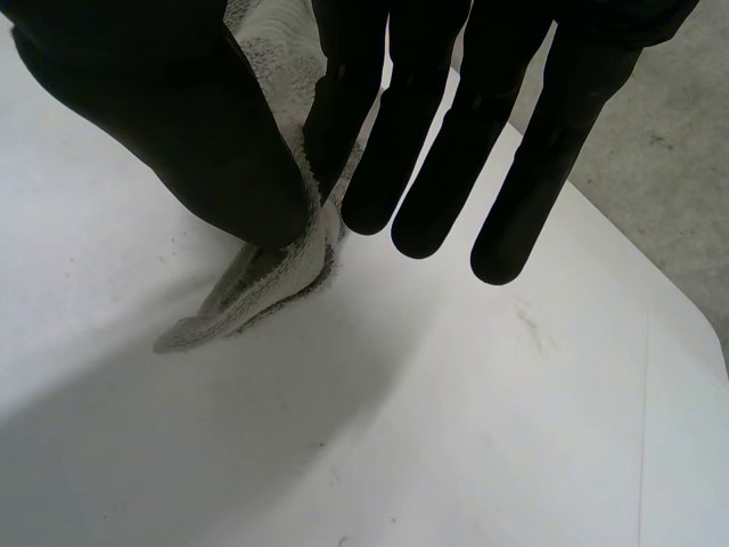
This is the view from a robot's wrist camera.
1. Please verify whether the lens is less than 9cm from the point at (185, 377). Answer yes or no.
no
2. Between the point at (694, 31) and the point at (124, 155), which is at greater depth? Use a full sentence.
Given the point at (694, 31) and the point at (124, 155), the farther one from the lens is the point at (694, 31).
3. Compare the depth of the point at (342, 302) and the point at (25, 307). Which is farther? Use a full sentence.
As for the point at (342, 302) and the point at (25, 307), the farther away is the point at (342, 302).
4. Which is nearest the camera out of the point at (469, 517) and the point at (684, 68)? Use a full sentence.
Of the point at (469, 517) and the point at (684, 68), the shallower in depth is the point at (469, 517).
5. how far away is the point at (342, 302) from the point at (694, 31)
Roughly is fine. Use a full sentence.
Between the point at (694, 31) and the point at (342, 302), the distance is 55cm.
6. Measure the point at (185, 377) to the point at (469, 517), straight line. Roughly is fine. Use a full sentence.
A string stretched from the point at (185, 377) to the point at (469, 517) would measure 13cm.
